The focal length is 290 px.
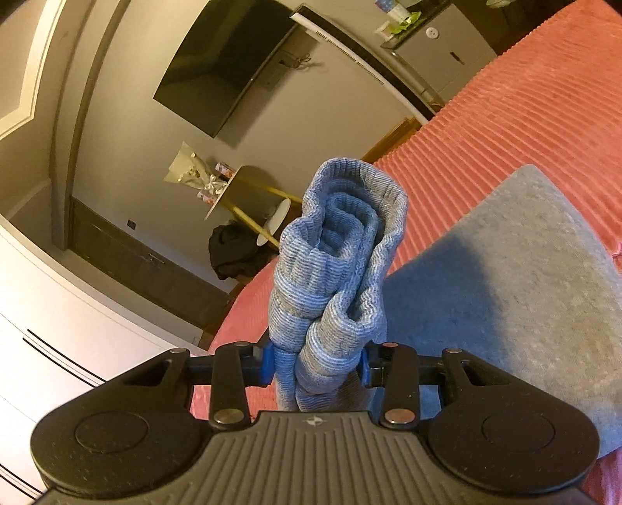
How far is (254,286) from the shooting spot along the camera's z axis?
0.88 m

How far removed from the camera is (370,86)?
4.966 ft

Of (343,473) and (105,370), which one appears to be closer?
(343,473)

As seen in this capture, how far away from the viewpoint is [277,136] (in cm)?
180.0

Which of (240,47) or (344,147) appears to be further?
(344,147)

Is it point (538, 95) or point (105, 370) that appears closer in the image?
point (538, 95)

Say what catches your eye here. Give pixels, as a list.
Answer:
- bunched ribbed cuff (338, 248)

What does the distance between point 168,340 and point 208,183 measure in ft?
3.43

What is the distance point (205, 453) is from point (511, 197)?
282 millimetres

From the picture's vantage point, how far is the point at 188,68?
136.3 centimetres

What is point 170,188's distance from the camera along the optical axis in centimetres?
213.6

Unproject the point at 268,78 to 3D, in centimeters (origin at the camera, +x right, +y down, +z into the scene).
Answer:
(-29.6, -115.6, 151.2)

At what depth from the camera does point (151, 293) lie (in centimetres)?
320.8

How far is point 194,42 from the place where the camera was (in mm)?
1245

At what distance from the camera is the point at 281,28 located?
1.20m

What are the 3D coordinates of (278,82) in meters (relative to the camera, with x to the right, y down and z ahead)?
(-0.237, -1.132, 1.531)

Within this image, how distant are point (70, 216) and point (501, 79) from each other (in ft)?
12.22

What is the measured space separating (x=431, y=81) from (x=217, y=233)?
1.81 m
